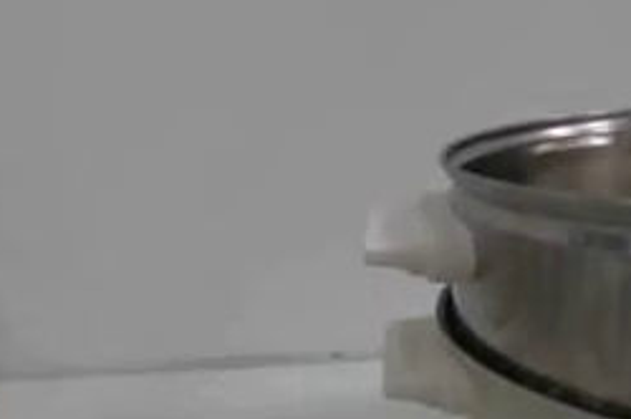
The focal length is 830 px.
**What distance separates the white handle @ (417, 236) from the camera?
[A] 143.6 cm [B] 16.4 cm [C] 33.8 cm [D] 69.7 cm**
[C] 33.8 cm

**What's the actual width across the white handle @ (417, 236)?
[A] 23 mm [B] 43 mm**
[B] 43 mm

